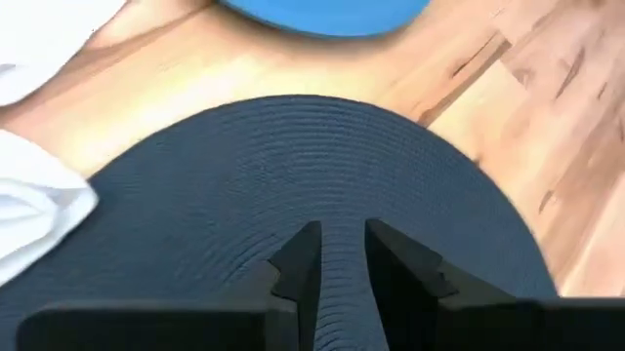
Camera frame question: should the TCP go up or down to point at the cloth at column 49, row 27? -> The gripper, to aim squarely at the cloth at column 49, row 27, must move in the image up.
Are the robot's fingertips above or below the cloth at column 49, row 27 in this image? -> The robot's fingertips appear below the cloth at column 49, row 27 in the image.
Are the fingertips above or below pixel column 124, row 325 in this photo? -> In the photo, the fingertips are above pixel column 124, row 325.
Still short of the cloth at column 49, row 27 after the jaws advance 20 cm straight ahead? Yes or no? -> No
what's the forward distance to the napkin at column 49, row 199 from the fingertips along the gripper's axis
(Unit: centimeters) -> Along the gripper's pointing direction, the napkin at column 49, row 199 lies ahead of the fingertips by 5.2 cm.
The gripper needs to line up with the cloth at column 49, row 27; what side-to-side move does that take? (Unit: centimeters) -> Laterally, the cloth at column 49, row 27 lies away from the gripper tips by 16.9 cm left.
